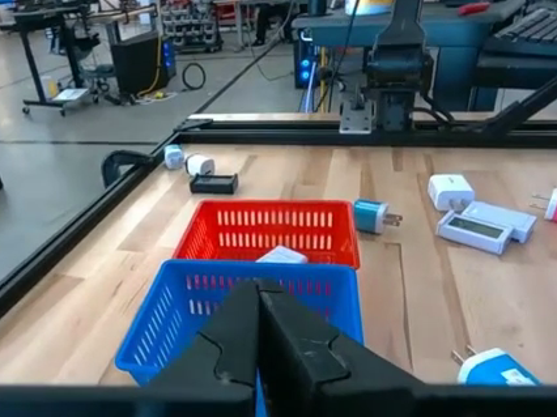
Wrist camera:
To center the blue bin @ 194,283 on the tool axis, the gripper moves 1.2 in to the left and 4.5 in down.
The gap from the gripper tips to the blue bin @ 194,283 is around 9.8 in.
